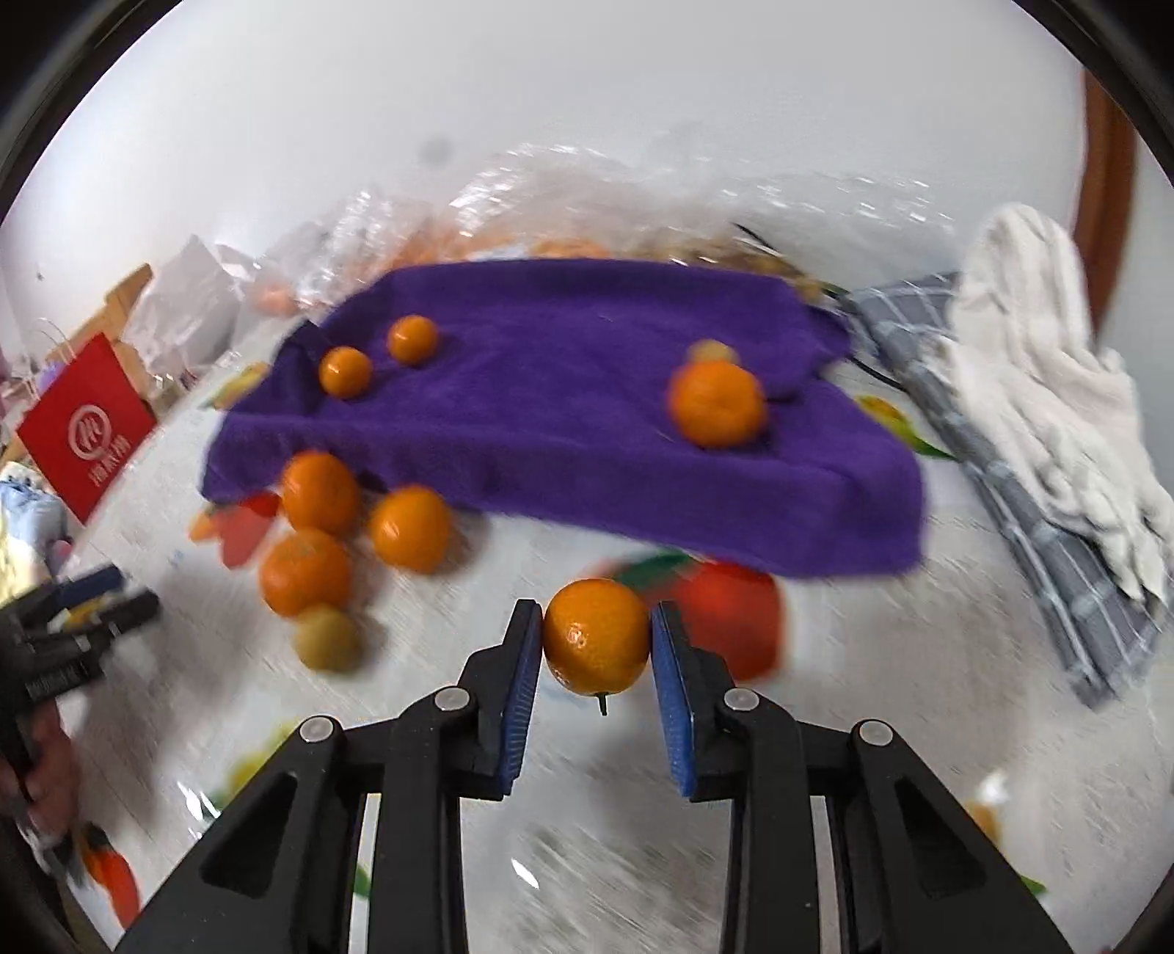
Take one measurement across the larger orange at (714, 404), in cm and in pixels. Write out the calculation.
Actual size ≈ 4.4 cm
Edge pixels: (668, 404), (766, 404)
Size in pixels = 766 − 668 = 98 px
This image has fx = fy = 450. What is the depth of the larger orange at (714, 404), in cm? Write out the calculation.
Depth = focal length × actual size ÷ size in pixels = 450 × 4.4 ÷ 98 = 20.2 cm
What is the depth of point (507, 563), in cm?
17.8
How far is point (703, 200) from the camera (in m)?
0.304
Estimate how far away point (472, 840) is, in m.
0.108
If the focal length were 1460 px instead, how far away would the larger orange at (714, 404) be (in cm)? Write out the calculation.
Depth = focal length × actual size ÷ size in pixels = 1460 × 4.4 ÷ 98 = 65.6 cm
